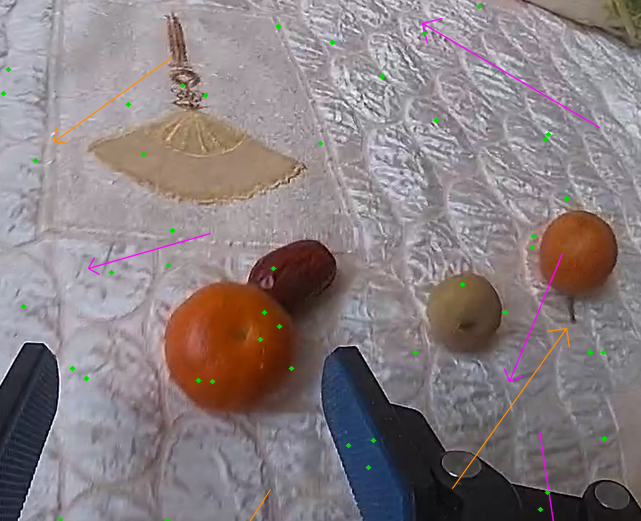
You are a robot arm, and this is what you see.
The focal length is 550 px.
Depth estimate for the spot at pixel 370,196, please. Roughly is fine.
The image puts the spot at pixel 370,196 at a depth of 203 millimetres.

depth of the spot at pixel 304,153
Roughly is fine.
The camera sees the spot at pixel 304,153 at a depth of 205 millimetres.

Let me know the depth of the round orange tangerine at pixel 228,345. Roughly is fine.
The z-distance from the camera to the round orange tangerine at pixel 228,345 is 130 millimetres.

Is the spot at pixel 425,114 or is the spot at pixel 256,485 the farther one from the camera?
Out of the spot at pixel 425,114 and the spot at pixel 256,485, the one further from the camera is the spot at pixel 425,114.

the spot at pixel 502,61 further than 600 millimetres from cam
No

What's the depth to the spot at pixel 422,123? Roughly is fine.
The spot at pixel 422,123 has a depth from the camera of 234 millimetres.

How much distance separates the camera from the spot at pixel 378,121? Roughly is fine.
From the lens, the spot at pixel 378,121 is about 227 millimetres away.

